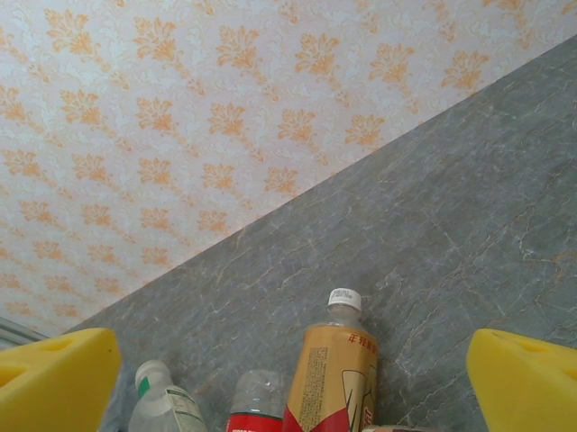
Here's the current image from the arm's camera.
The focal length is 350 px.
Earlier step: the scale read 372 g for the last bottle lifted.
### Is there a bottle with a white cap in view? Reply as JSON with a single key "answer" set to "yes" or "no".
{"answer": "yes"}

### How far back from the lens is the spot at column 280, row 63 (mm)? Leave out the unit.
428

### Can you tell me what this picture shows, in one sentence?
Several bottles stand along the bottom of a tilted view, between two yellow gripper fingers, with a grey marbled surface and pale wallpaper with orange floral motifs behind them.

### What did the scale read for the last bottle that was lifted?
372 g

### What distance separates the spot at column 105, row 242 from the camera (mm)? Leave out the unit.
616

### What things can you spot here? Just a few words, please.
Bottles, yellow gripper fingers, grey marbled surface, patterned wallpaper

